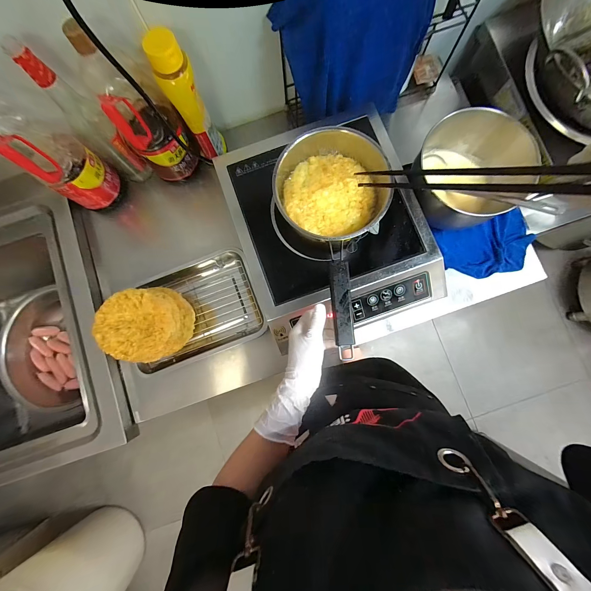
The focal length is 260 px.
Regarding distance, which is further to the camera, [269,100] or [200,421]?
[200,421]

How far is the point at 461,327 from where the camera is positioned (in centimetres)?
128.9

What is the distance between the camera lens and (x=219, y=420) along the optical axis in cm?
142.2

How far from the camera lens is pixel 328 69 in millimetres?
472

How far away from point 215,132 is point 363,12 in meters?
0.342

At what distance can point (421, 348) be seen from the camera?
131.4 cm

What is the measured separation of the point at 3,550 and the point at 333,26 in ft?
6.714

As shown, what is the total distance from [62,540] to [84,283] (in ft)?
4.045

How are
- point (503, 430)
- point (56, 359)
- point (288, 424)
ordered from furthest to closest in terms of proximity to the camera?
point (503, 430), point (56, 359), point (288, 424)

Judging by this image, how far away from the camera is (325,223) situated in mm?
431

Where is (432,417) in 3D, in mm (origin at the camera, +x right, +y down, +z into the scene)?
(158, 140, 299)

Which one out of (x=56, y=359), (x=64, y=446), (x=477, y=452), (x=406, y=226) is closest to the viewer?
(x=477, y=452)

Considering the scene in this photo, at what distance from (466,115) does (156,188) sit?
69.3cm

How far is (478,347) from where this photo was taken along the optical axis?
1.276 meters

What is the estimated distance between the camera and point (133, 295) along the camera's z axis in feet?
1.552

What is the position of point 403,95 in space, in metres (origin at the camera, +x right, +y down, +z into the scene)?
(0.264, -0.488, 0.636)

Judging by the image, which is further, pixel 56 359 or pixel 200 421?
pixel 200 421

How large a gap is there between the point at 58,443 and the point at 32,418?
0.484 metres

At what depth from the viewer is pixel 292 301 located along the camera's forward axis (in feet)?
1.623

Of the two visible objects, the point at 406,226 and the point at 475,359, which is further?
the point at 475,359

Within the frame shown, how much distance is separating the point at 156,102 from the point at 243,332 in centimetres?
46.7

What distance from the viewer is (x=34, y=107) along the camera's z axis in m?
0.479

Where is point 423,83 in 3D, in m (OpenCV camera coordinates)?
(0.302, -0.499, 0.612)
